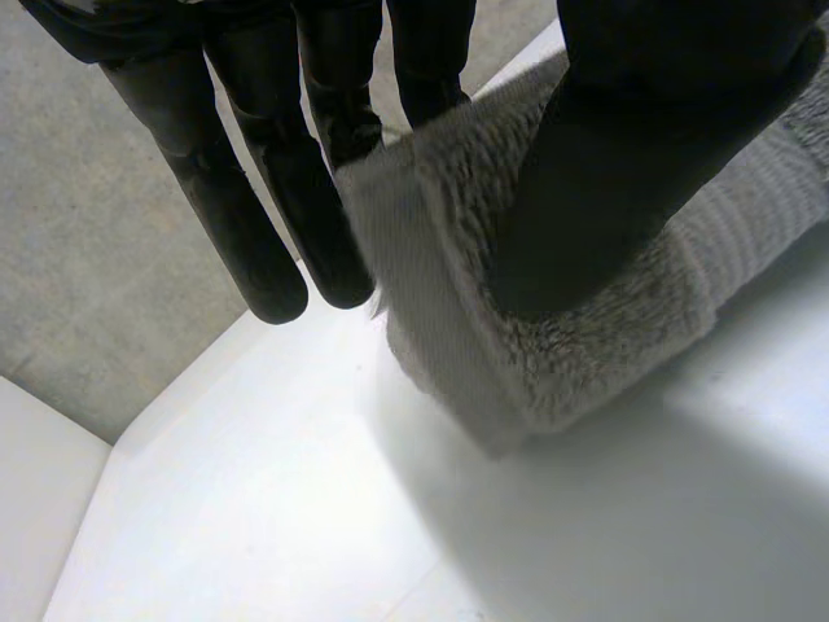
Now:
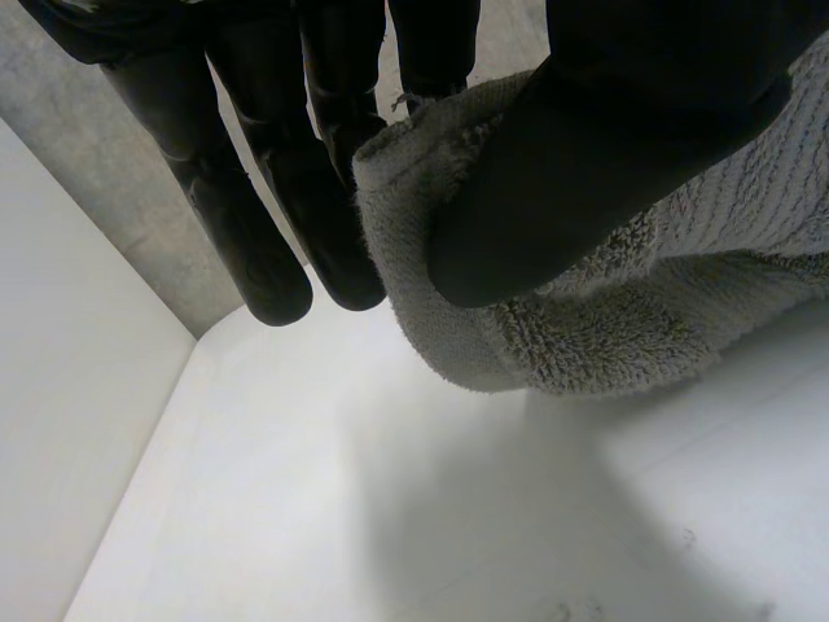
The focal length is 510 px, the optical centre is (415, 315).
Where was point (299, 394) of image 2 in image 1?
[191, 500]
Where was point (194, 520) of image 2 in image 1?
out of view
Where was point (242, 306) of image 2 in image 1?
[153, 400]
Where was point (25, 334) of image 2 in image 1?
out of view
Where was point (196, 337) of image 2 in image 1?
[110, 443]
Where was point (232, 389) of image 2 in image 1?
[136, 502]
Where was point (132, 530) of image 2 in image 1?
out of view
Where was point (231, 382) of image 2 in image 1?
[136, 494]
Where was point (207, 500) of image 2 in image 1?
out of view
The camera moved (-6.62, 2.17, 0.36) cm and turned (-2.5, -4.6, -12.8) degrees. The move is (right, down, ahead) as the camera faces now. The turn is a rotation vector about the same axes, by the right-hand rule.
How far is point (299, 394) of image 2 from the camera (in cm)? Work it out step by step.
Same point in image 1: (191, 500)
Lens distortion: small
With the camera's turn undone = (191, 500) rotated by (2.5, 4.6, 12.8) degrees = (209, 423)
Disparity in x = 209 - 299 = -90 px
Pixels from centre = 209 - 415 = -206 px
Depth = (focal length × move right - pixels from centre × move ahead) / disparity = (510 × (-6.62) - (-206) × 0.36) / (-90) = (-3376.2 - (-74.16)) / (-90) = -3302.04 / (-90) = 36.7 cm
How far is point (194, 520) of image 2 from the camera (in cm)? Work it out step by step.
Same point in image 1: out of view, so can't triangulate
Depth by eye ≈ 30.0 cm
